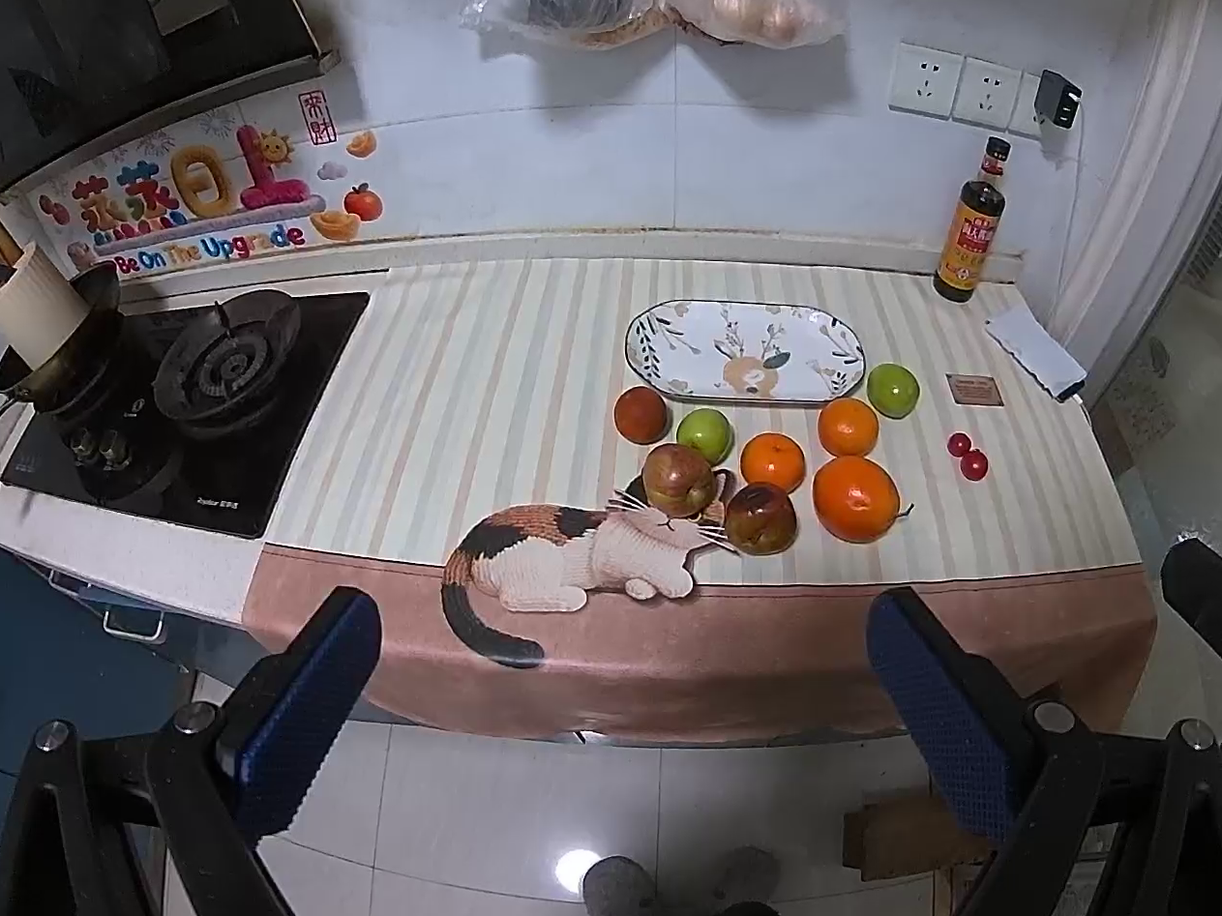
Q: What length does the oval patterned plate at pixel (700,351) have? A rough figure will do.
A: 27 cm.
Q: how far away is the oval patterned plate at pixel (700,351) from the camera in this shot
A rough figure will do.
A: 67 cm.
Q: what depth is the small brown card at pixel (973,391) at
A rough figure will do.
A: 62 cm.
